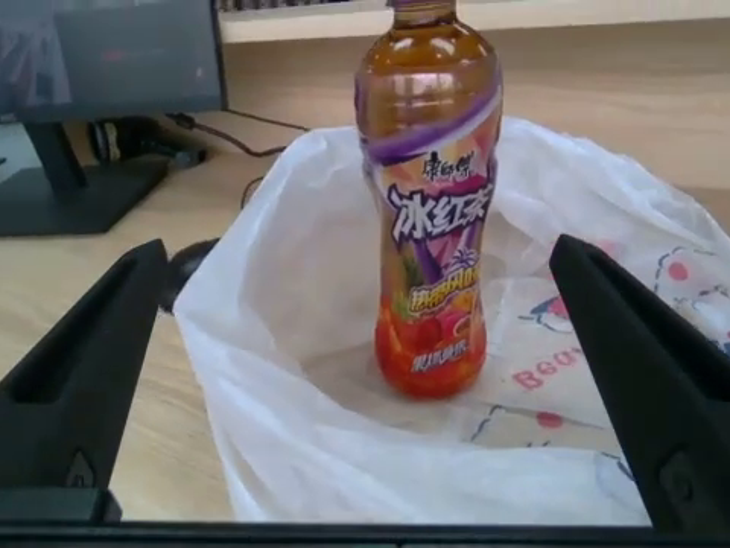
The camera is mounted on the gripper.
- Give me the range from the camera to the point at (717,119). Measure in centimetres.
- approx. 46.0 cm
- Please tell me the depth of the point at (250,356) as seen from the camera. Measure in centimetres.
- approx. 21.4 cm
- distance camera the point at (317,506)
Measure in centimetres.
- approx. 19.2 cm
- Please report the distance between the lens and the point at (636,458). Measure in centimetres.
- approx. 9.2 cm
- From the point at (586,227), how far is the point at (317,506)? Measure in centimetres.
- approx. 26.4 cm
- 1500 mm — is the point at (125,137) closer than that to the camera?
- yes
